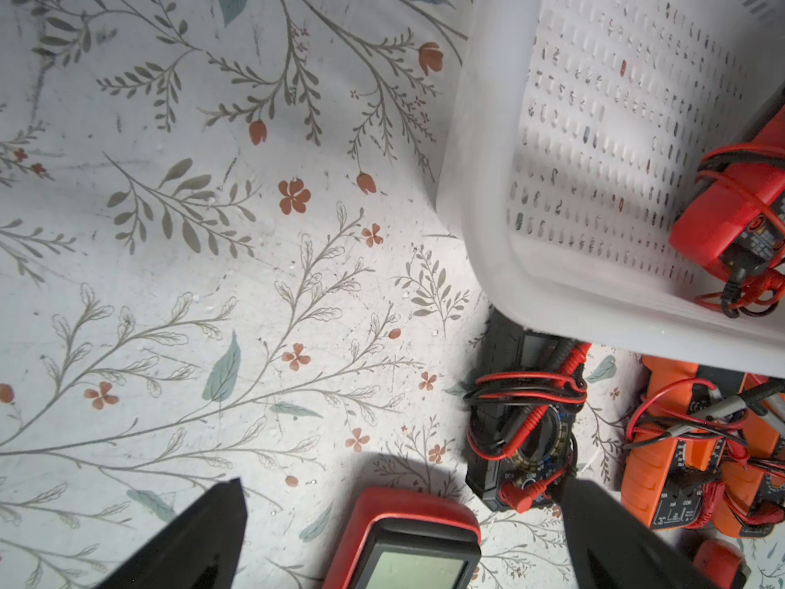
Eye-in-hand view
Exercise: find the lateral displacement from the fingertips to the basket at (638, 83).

right: 16.6cm

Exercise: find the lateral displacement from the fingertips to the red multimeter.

right: 0.5cm

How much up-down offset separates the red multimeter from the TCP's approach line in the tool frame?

down: 12.0cm

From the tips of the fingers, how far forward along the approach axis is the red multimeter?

5.3cm

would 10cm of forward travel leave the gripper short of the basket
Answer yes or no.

yes

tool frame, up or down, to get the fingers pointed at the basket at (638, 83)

up

